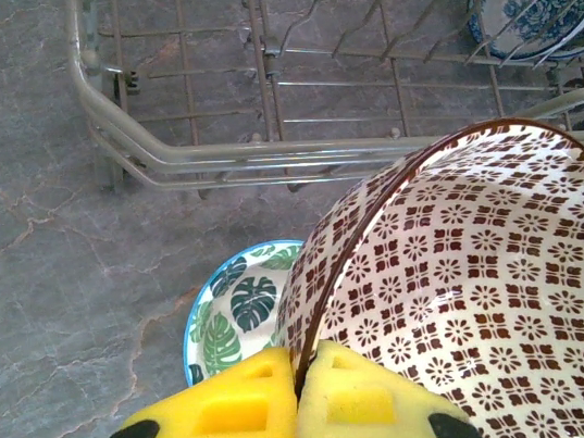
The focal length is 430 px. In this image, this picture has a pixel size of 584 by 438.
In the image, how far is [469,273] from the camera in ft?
0.511

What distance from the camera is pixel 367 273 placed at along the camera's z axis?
14.4cm

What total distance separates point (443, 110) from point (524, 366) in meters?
0.306

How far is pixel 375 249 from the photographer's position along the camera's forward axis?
0.470 ft

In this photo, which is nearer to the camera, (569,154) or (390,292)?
(569,154)

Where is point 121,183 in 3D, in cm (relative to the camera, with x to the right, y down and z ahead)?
(-11.5, -2.4, 29.0)

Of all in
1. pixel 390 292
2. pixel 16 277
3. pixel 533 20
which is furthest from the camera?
pixel 533 20

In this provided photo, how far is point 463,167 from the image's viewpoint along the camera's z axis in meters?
0.127

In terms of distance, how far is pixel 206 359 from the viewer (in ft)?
0.857

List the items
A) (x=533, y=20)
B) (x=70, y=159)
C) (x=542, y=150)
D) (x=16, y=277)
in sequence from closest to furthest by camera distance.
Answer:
(x=542, y=150) → (x=16, y=277) → (x=70, y=159) → (x=533, y=20)

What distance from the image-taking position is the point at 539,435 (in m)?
0.136

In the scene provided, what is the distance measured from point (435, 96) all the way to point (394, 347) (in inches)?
12.43

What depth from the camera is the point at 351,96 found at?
368mm

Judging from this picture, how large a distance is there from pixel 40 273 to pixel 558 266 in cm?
27.4

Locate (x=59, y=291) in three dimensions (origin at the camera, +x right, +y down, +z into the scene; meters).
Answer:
(-0.144, 0.045, 0.267)

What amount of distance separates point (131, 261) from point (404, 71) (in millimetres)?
290

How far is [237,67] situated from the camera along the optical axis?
333 mm

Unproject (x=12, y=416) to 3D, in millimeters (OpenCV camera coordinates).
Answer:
(-160, 113, 248)

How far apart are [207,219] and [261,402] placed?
9.58 inches

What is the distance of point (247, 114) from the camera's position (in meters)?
0.331

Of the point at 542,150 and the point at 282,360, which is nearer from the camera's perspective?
the point at 282,360

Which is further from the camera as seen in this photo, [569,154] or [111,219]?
[111,219]

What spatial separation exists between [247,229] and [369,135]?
13.8 cm
